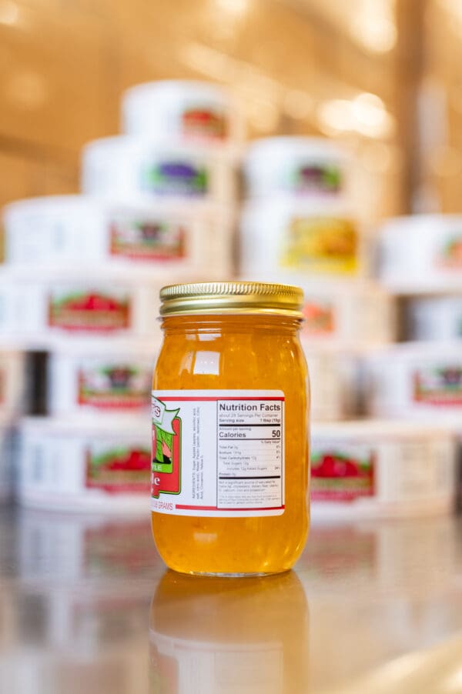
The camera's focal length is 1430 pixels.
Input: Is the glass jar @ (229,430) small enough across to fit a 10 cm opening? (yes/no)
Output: Yes.
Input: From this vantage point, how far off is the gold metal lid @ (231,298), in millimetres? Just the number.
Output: 692
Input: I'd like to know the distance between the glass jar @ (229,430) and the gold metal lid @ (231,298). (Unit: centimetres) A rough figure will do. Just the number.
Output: 6
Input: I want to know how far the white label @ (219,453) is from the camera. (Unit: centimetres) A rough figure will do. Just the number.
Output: 68
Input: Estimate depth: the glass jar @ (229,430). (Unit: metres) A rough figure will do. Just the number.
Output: 0.68
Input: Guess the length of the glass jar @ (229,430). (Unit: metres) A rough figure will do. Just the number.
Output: 0.14
